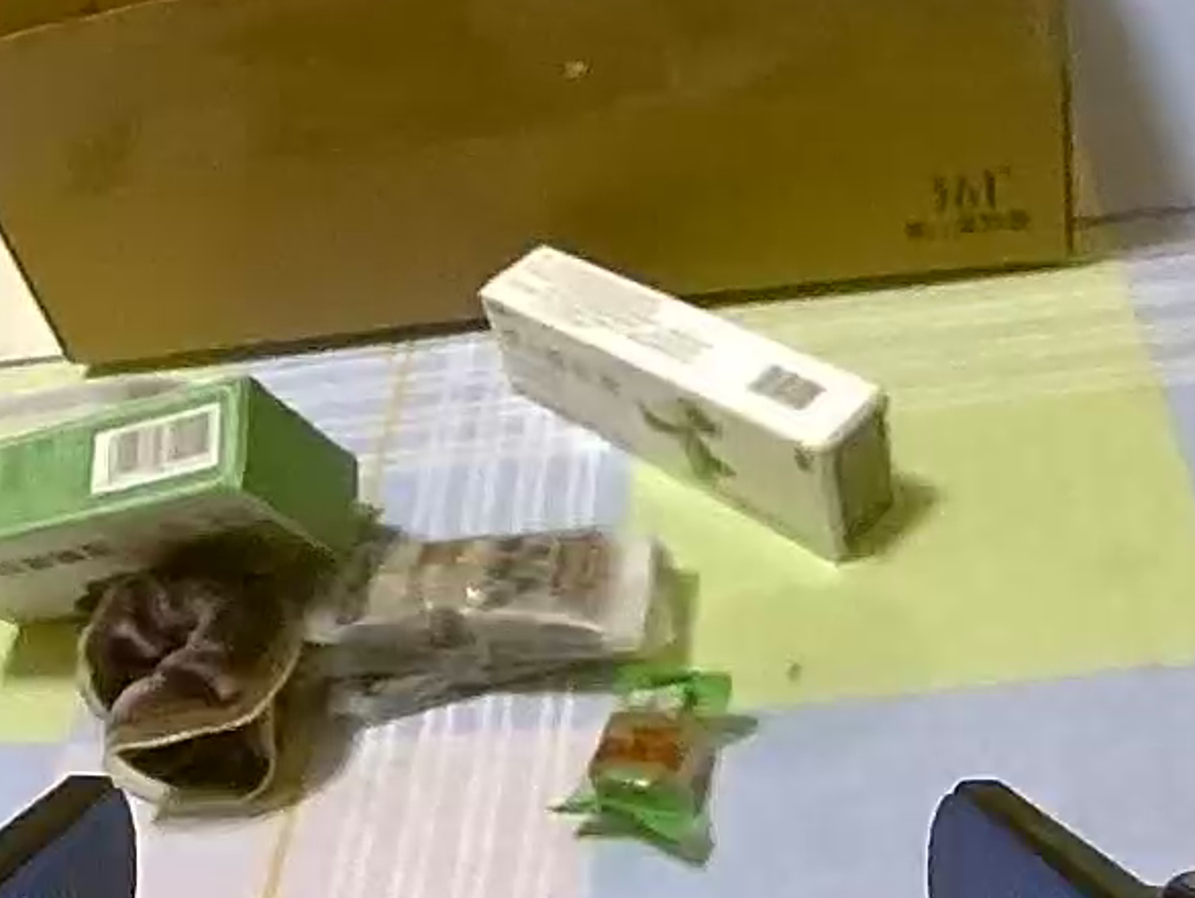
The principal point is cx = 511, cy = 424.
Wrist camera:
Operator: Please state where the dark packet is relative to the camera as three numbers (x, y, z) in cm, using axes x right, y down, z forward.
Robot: -0.3, 3.7, 35.3
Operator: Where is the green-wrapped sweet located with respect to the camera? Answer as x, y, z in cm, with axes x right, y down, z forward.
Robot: 2.6, 6.9, 32.0
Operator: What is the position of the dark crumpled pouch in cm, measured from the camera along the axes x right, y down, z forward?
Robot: -7.7, 5.5, 33.8
